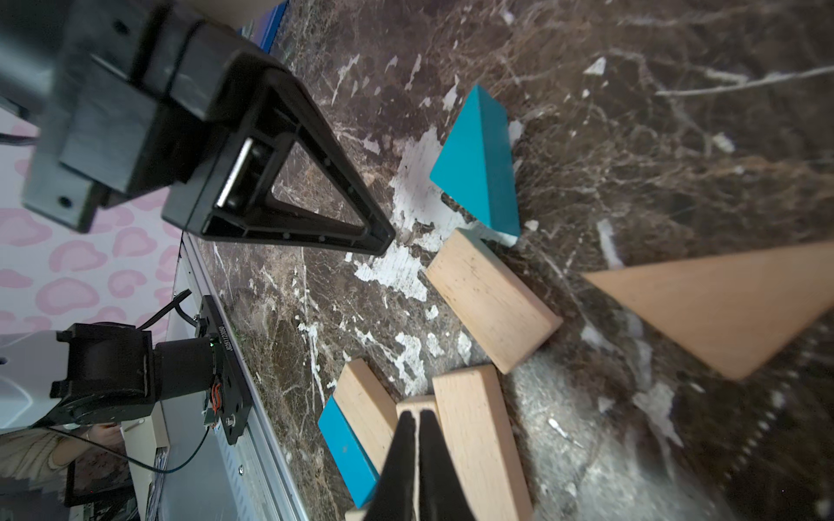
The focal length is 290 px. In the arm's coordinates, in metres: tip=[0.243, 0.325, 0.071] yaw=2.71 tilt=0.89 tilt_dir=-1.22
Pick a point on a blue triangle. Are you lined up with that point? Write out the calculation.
Blue triangle: at (478, 166)
Spot straight below the gripper: (482, 395)
Offset right in the image ≈ 0.011 m
Offset up in the image ≈ 0.089 m
Image right, in the arm's axes = (cos(yaw), sin(yaw)) = (cos(2.71), sin(2.71)) = (-0.908, 0.418)
Image up, in the arm's axes = (-sin(yaw), cos(yaw)) = (-0.418, -0.908)
Move = offset right * image right + offset up * image up = 0.011 * (-0.908, 0.418) + 0.089 * (-0.418, -0.908) = (-0.047, -0.076) m
New position = tip + move = (0.243, 0.325) + (-0.047, -0.076) = (0.196, 0.249) m
Distance to move = sqrt((-0.047)^2 + (-0.076)^2) = 0.089 m
Lined up (within 0.02 m)? 0.089 >= 0.02, so no
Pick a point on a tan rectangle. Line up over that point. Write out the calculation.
Tan rectangle: at (492, 298)
Spot straight below the gripper: (482, 395)
Offset right in the image ≈ 0.007 m
Offset up in the image ≈ 0.040 m
Image right, in the arm's axes = (cos(yaw), sin(yaw)) = (cos(2.71), sin(2.71)) = (-0.908, 0.418)
Image up, in the arm's axes = (-sin(yaw), cos(yaw)) = (-0.418, -0.908)
Move = offset right * image right + offset up * image up = 0.007 * (-0.908, 0.418) + 0.040 * (-0.418, -0.908) = (-0.023, -0.033) m
New position = tip + move = (0.243, 0.325) + (-0.023, -0.033) = (0.220, 0.292) m
Distance to move = sqrt((-0.023)^2 + (-0.033)^2) = 0.040 m
Lined up to begin with (within 0.02 m)? 0.040 >= 0.02, so no
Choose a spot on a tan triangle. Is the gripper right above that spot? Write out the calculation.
Tan triangle: at (722, 306)
Spot straight below the gripper: (482, 395)
Offset right in the image ≈ 0.075 m
Offset up in the image ≈ 0.038 m
Image right, in the arm's axes = (cos(yaw), sin(yaw)) = (cos(2.71), sin(2.71)) = (-0.908, 0.418)
Image up, in the arm's axes = (-sin(yaw), cos(yaw)) = (-0.418, -0.908)
Move = offset right * image right + offset up * image up = 0.075 * (-0.908, 0.418) + 0.038 * (-0.418, -0.908) = (-0.084, -0.003) m
New position = tip + move = (0.243, 0.325) + (-0.084, -0.003) = (0.159, 0.322) m
Distance to move = sqrt((-0.084)^2 + (-0.003)^2) = 0.084 m
Lined up (within 0.02 m)? 0.084 >= 0.02, so no
